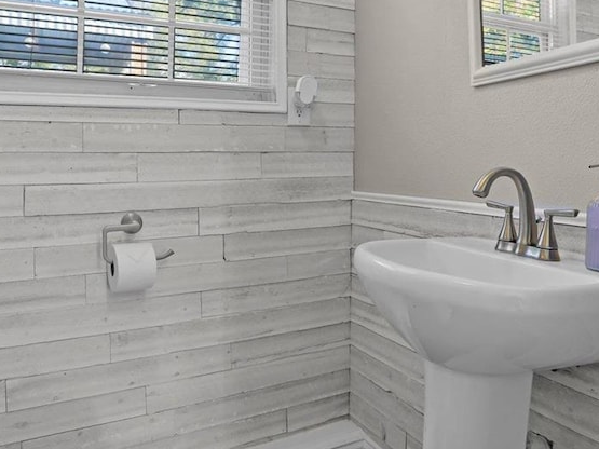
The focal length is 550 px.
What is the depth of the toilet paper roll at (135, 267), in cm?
153.0
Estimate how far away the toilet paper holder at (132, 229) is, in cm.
160.6
